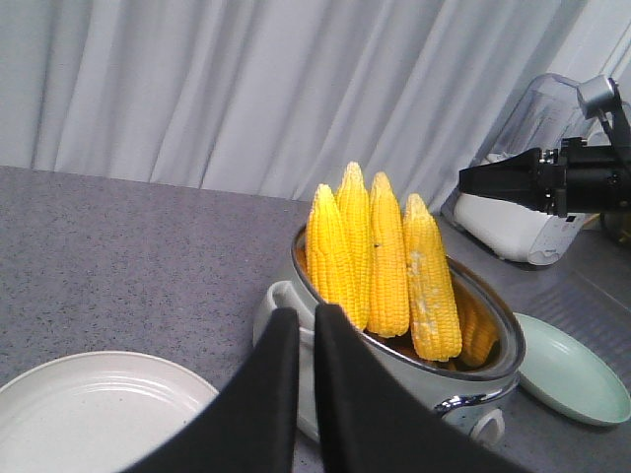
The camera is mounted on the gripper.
From the end effector's own viewpoint, up or down to point at the white plate near <93, 411>? down
Is the white plate near <93, 411> left or right of the gripper, and by how much? 0.160 meters left
